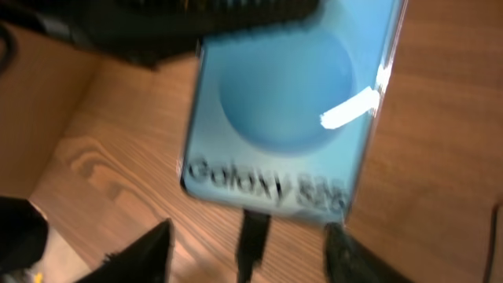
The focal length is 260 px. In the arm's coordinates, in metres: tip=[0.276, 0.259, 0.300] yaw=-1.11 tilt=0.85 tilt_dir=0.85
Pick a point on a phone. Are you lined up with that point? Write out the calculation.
Phone: at (292, 82)
Where the gripper would land if lowered straight down: (268, 233)
Error right in the image ≈ 0.021 m
Error up in the image ≈ 0.058 m
Image right, in the arm's axes = (cos(yaw), sin(yaw)) = (cos(-1.11), sin(-1.11)) = (0.445, -0.896)
Image up, in the arm's axes = (-sin(yaw), cos(yaw)) = (0.896, 0.445)
Move = error right · image right + error up · image up = 0.021 · (0.445, -0.896) + 0.058 · (0.896, 0.445) = (0.061, 0.007) m
Target = tip + move = (0.276, 0.259) + (0.061, 0.007) = (0.337, 0.266) m
Length of the move = √(0.061² + 0.007²) = 0.061 m
Lined up (within 0.02 m)? 0.061 ≥ 0.02, so no
